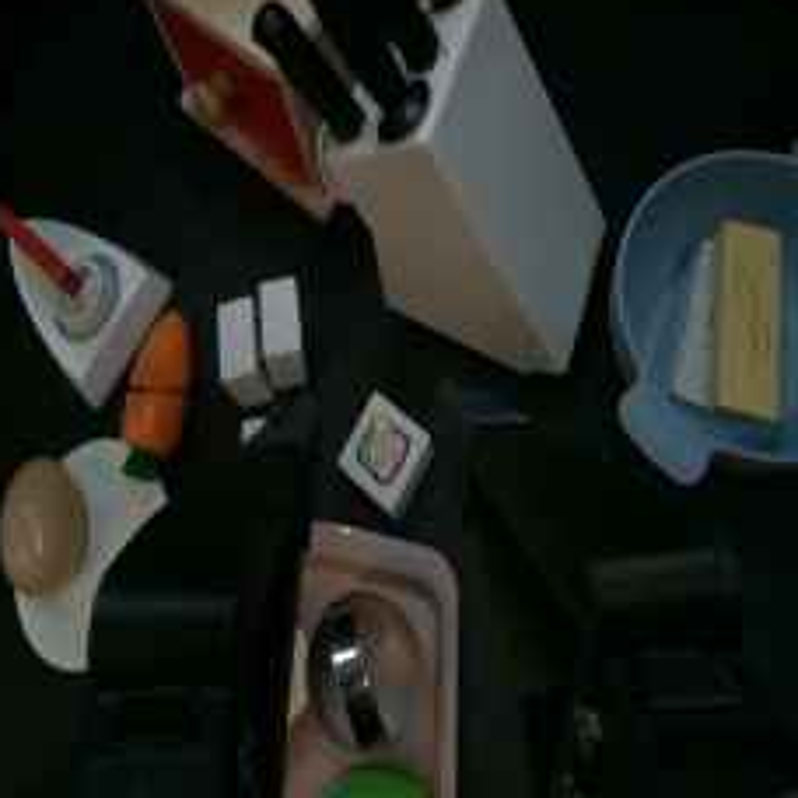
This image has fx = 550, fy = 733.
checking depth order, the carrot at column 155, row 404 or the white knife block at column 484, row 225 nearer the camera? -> the white knife block
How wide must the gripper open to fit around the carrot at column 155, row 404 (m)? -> roughly 0.035 m
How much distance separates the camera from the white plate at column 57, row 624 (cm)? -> roughly 33.2 cm
